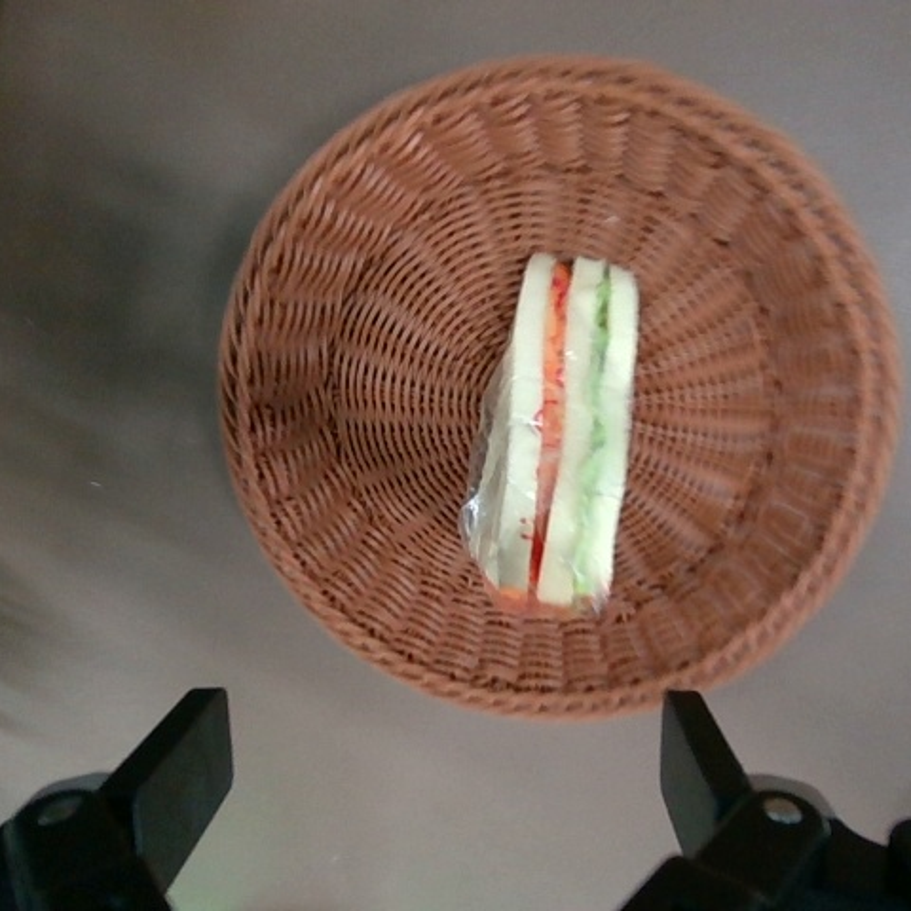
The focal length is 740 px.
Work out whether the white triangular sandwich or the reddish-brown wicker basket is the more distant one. Of the white triangular sandwich and the reddish-brown wicker basket, the more distant from the viewpoint is the reddish-brown wicker basket.
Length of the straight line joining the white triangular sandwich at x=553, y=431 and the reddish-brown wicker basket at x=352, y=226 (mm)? The distance from the white triangular sandwich to the reddish-brown wicker basket is 135 mm.
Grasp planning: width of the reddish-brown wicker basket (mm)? The real width of the reddish-brown wicker basket is roughly 289 mm.
